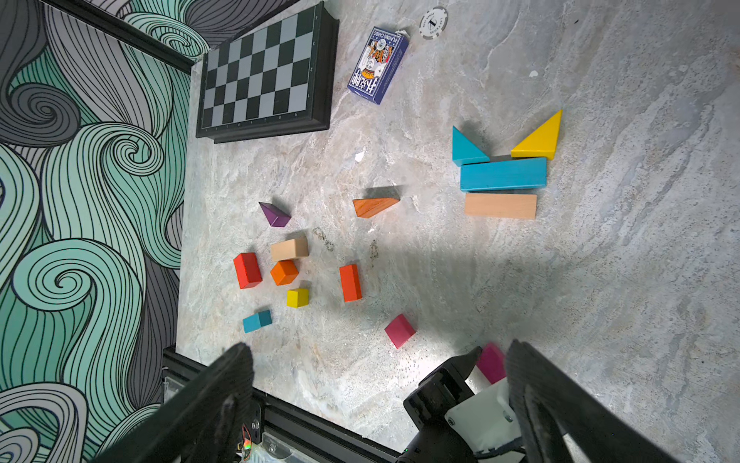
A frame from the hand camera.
Which way, up or down in its own camera frame, should the end effector shift to point directly at the teal wedge at pixel [466, 145]? Answer: Up
What distance is the purple wedge at pixel [274, 215] from the camera at? Answer: Approx. 45.4 centimetres
Operator question: is the beige cuboid at pixel [500, 205] on the right of the gripper? Return a boolean. Answer: True
Measure the gap from the fingertips to the pink cube at pixel [399, 330]. Answer: Approx. 26.3 centimetres
What's the left-right separation from the fingertips to the purple wedge at pixel [274, 215]? Answer: 18.0 centimetres left
Quick sanity check: is the yellow wedge at pixel [538, 141] closer than 46 centimetres to the end effector tips? Return a boolean. Answer: True
Depth reading at the teal cuboid at pixel [503, 174]? Answer: Approx. 29.8 centimetres
How far is the teal cuboid at pixel [503, 174] laterally from where the fingertips are? Answer: 14.3 centimetres right
